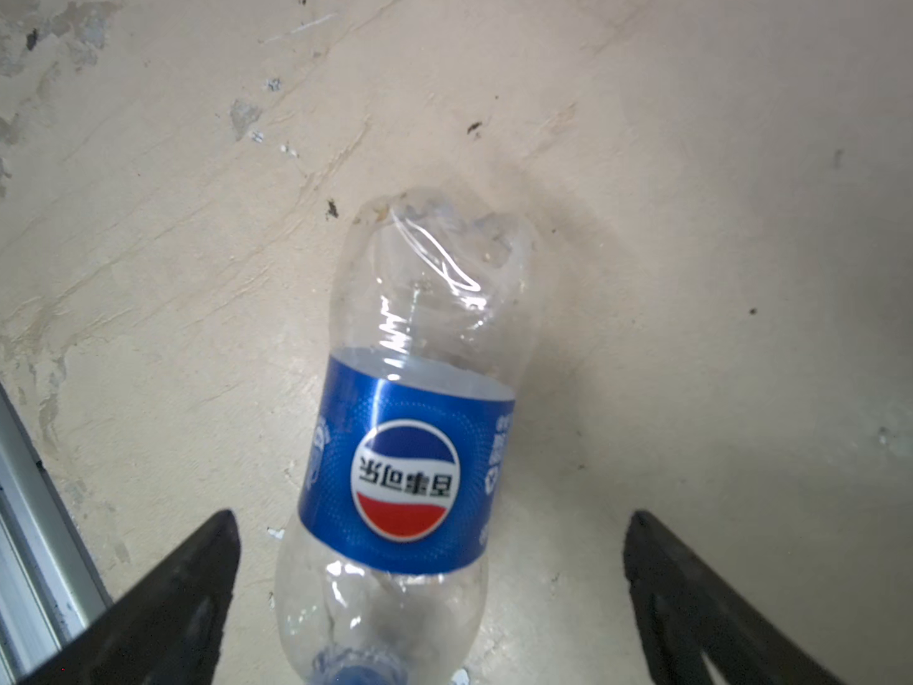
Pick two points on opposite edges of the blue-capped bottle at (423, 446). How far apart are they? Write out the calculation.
True size ≈ 4.9 cm
Edges: (315, 426), (501, 462)
Size in the image = √((501 − 315)² + (462 − 426)²) = 189 px
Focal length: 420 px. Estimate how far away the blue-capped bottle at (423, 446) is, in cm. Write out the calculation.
Depth = focal length × true size ÷ size in the image = 420 × 4.9 ÷ 189 = 10.9 cm
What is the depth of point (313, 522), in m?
0.106
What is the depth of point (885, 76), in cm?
13.3
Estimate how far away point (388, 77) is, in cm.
17.4
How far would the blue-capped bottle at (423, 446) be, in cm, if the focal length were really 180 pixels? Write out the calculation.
Depth = focal length × true size ÷ size in the image = 180 × 4.9 ÷ 189 = 4.7 cm
